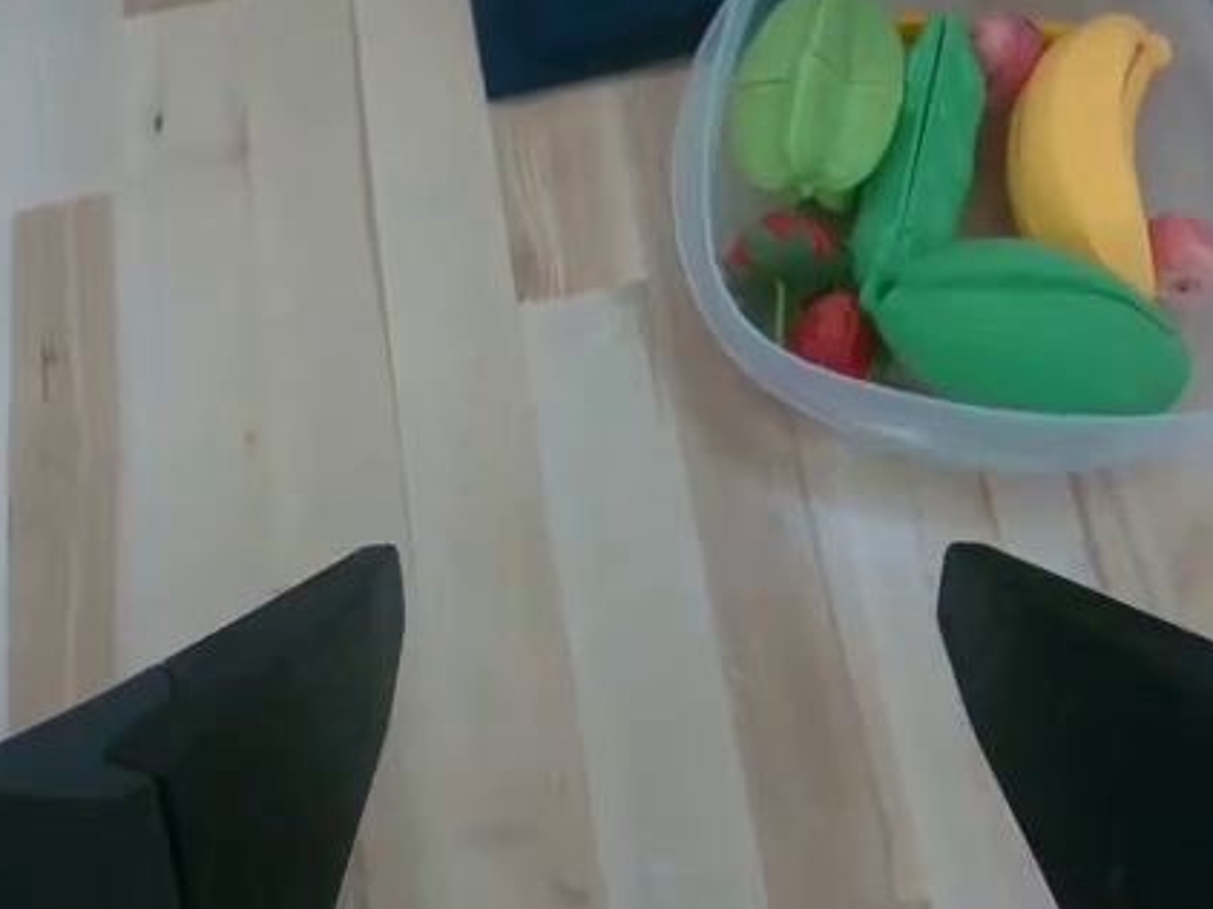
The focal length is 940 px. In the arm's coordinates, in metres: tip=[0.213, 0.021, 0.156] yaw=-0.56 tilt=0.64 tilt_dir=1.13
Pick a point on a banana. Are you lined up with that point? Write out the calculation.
Banana: pixel (1087, 142)
Going straight down, the gripper lands at: (677, 641)
Gap right in the picture ≈ 0.122 m
Gap up in the picture ≈ 0.138 m
Picture right, in the arm's axes = (cos(yaw), sin(yaw)) = (cos(-0.56), sin(-0.56)) = (0.847, -0.531)
Picture up, in the arm's axes = (-sin(yaw), cos(yaw)) = (0.531, 0.847)
Move = gap right × picture right + gap up × picture up = 0.122 × (0.847, -0.531) + 0.138 × (0.531, 0.847) = (0.177, 0.052) m
New position = tip + move = (0.213, 0.021) + (0.177, 0.052) = (0.390, 0.073) m
Distance to move = √(0.177² + 0.052²) = 0.184 m
Lined up (within 0.02 m)? 0.184 ≥ 0.02, so no
